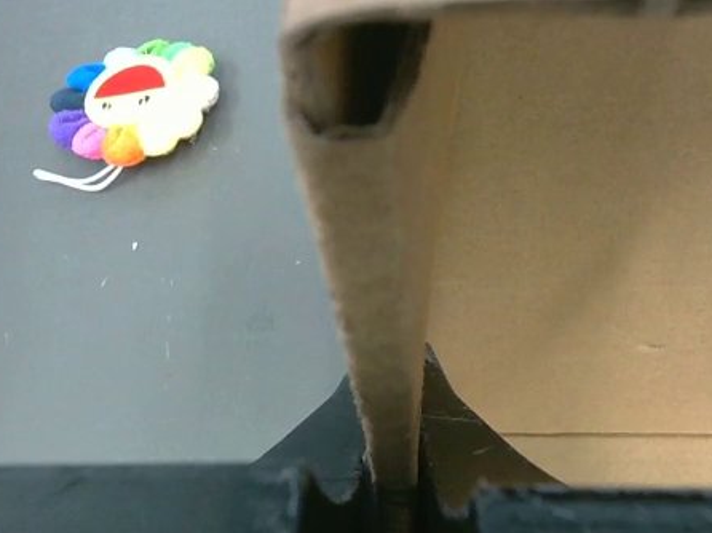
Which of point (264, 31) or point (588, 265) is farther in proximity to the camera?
point (264, 31)

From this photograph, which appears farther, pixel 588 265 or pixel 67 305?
pixel 67 305

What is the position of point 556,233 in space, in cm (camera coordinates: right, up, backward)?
(4.1, 0.7, -12.6)

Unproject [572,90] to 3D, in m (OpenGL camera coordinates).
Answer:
(0.035, 0.029, -0.099)

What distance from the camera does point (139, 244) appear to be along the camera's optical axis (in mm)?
253

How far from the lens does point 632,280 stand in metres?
0.136

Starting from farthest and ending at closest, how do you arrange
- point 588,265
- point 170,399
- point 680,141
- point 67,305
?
point 67,305
point 170,399
point 588,265
point 680,141

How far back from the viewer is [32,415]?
0.757 feet

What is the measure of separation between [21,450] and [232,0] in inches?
8.42

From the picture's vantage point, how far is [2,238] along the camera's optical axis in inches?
10.40

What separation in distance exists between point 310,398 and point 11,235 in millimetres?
146

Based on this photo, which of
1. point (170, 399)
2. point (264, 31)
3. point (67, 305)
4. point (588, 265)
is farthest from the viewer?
point (264, 31)

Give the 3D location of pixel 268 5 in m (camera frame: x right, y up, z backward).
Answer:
(-0.040, 0.122, -0.296)

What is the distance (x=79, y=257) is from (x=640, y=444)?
0.219 m

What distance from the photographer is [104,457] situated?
0.724 feet

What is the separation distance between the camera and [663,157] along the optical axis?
0.109 m

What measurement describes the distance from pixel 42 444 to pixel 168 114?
13.3 centimetres

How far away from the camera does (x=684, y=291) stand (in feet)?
0.452

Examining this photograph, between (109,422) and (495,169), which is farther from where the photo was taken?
(109,422)

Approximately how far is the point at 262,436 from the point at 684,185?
15.6 cm

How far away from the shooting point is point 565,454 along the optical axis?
7.69 inches

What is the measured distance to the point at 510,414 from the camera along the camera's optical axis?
189mm

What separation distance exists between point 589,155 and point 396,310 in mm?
67
